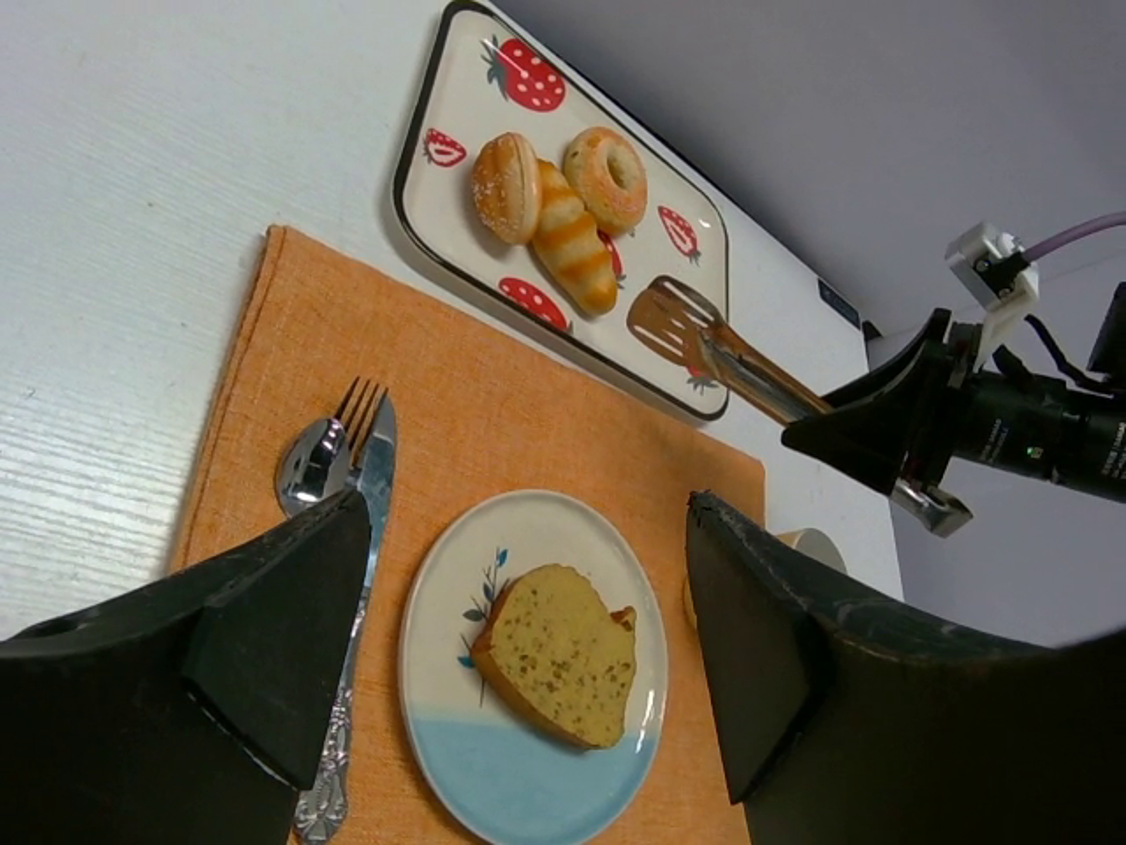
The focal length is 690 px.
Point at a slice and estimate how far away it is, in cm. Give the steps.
Position in the image: (560, 652)
Edges: (526, 723), (601, 597)
Span in pixels = sqrt((601 - 526)^2 + (723 - 597)^2) = 147 px
Physical span: about 8.6 cm
Distance = focal length * physical span / span in pixels = 690 * 8.6 / 147 = 40.4 cm
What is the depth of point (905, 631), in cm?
7.4
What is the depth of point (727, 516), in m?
0.122
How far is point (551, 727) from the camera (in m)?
0.390
